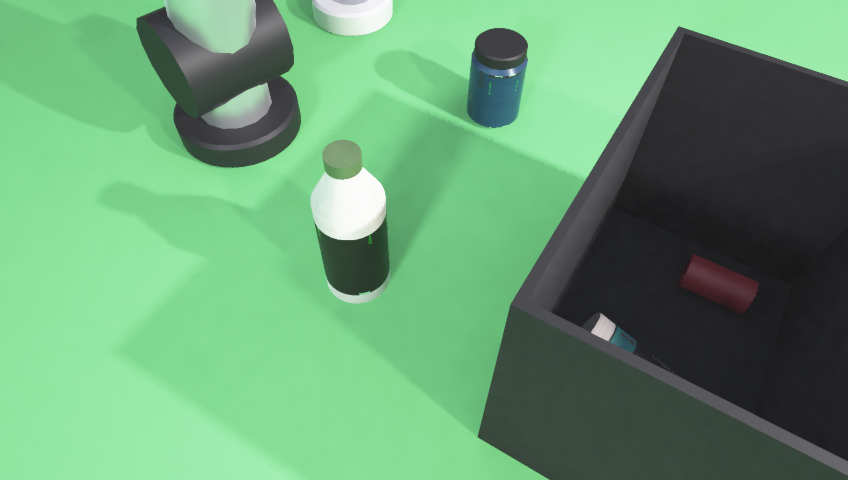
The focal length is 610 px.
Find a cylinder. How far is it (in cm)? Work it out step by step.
Pixel: (718, 284)
Edge pixels: (711, 300), (725, 268)
Apparent span = sqrt((725 - 711)^2 + (300 - 268)^2) = 35 px
Real span ≈ 3.2 cm
Depth = focal length * real span / apparent span = 610 * 3.2 / 35 = 55.8 cm
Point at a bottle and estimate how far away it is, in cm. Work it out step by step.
Pixel: (351, 225)
Edge pixels: (315, 223), (386, 219)
Apparent span = sqrt((386 - 315)^2 + (223 - 219)^2) = 71 px
Real span ≈ 5.8 cm
Depth = focal length * real span / apparent span = 610 * 5.8 / 71 = 49.8 cm
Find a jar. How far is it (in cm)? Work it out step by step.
Pixel: (497, 77)
Edge pixels: (491, 127), (502, 28)
Apparent span = sqrt((502 - 491)^2 + (127 - 28)^2) = 100 px
Real span ≈ 11.0 cm
Depth = focal length * real span / apparent span = 610 * 11.0 / 100 = 67.1 cm
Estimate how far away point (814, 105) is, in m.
0.470
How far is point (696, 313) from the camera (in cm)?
58.3
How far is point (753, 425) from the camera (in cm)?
29.8
